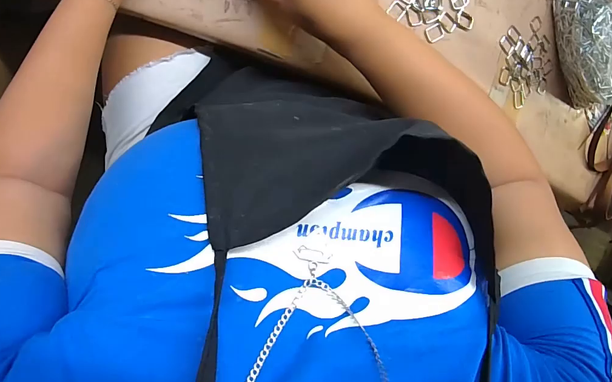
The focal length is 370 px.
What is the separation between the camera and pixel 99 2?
0.868 ft

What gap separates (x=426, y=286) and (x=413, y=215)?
1.72 inches

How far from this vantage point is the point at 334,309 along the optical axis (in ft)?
0.612

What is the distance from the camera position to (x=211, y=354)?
0.483 ft

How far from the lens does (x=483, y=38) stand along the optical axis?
0.415 meters

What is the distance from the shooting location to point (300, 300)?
0.185 metres

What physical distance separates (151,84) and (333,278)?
0.291 meters

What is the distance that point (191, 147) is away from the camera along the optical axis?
213 millimetres

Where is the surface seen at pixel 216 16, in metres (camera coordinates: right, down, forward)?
(-0.087, -0.176, 0.340)

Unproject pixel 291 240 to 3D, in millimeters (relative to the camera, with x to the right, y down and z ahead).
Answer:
(-7, 26, 195)

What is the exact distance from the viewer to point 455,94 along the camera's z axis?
0.296 metres

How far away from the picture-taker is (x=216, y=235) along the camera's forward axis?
18.0 centimetres

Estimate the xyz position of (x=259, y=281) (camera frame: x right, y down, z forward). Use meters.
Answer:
(-0.022, 0.046, 0.182)

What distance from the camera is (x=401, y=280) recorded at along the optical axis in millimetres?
190

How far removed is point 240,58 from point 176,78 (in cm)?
7.5
